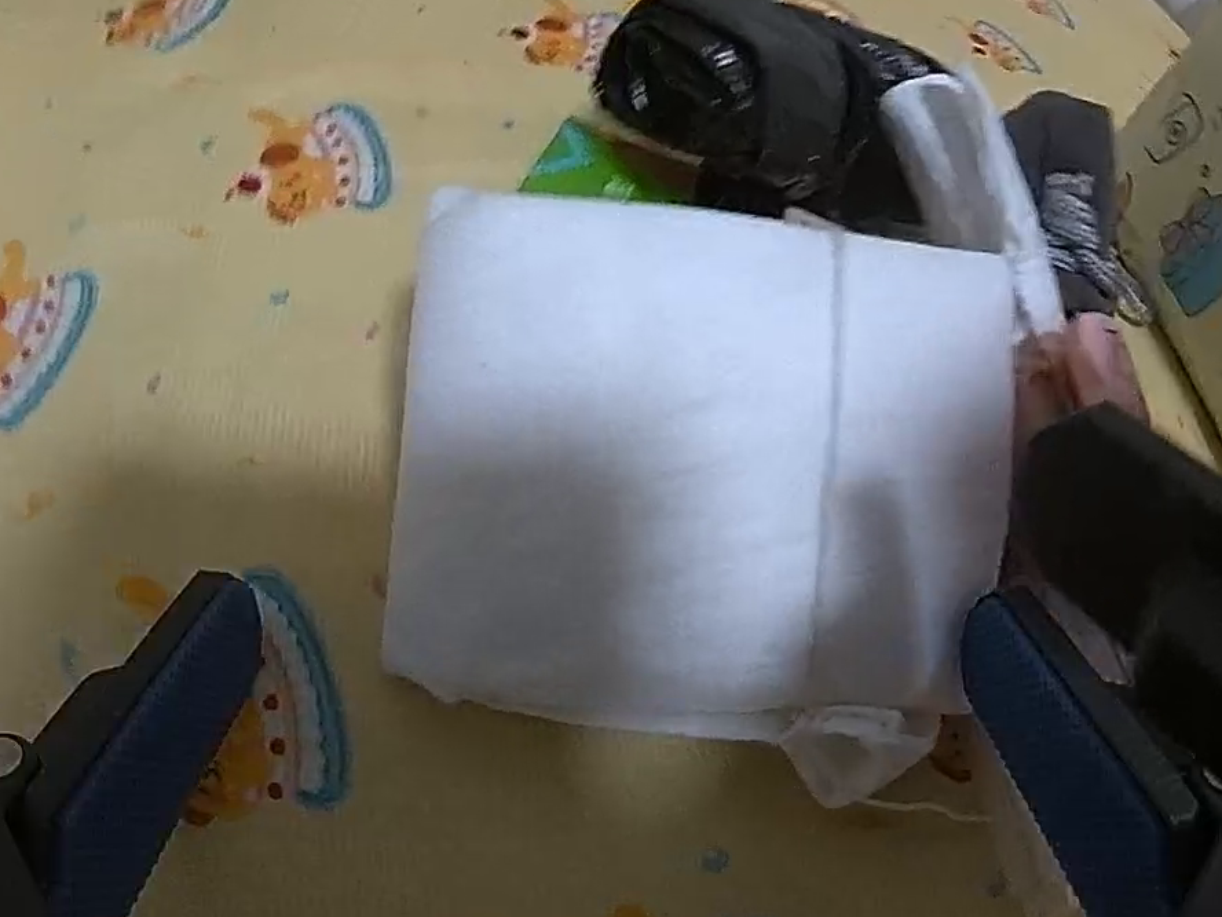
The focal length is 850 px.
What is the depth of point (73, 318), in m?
0.137
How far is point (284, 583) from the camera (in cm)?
11.8
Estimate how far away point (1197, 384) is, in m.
0.192
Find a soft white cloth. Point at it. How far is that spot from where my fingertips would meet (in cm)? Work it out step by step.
Where the fingertips would meet: pixel (604, 559), depth ≈ 13.1 cm
Soft white cloth: pixel (708, 460), depth ≈ 10.3 cm
Ahead = object depth - fingertip depth = 10.3 - 13.1 = -2.8 cm
Right of the fingertips ≈ 1.3 cm
Down from the fingertips ≈ -2.0 cm
Straight-line distance = √(ahead² + right² + down²) = √((-2.8)² + 1.3² + (-2.0)²) = 3.7 cm
